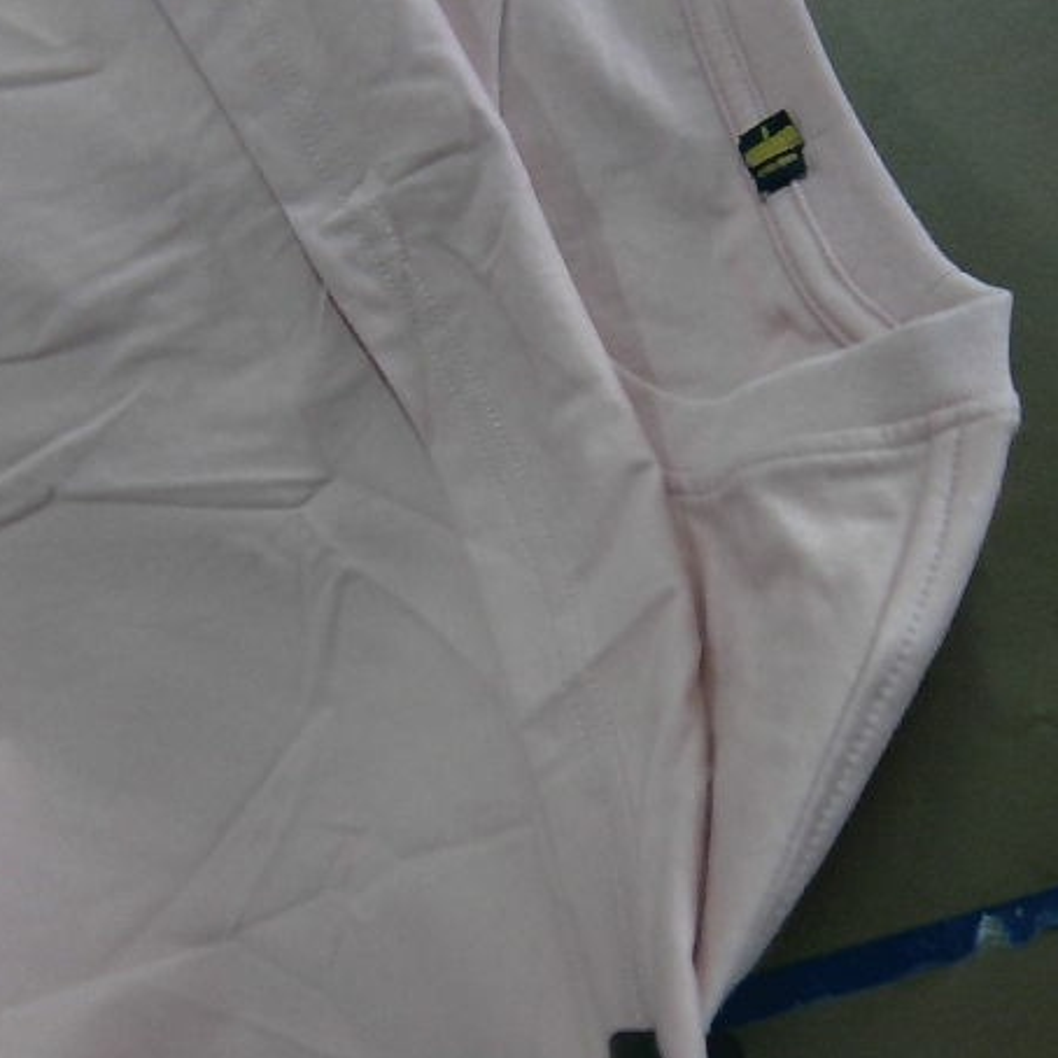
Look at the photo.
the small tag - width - 13 mm
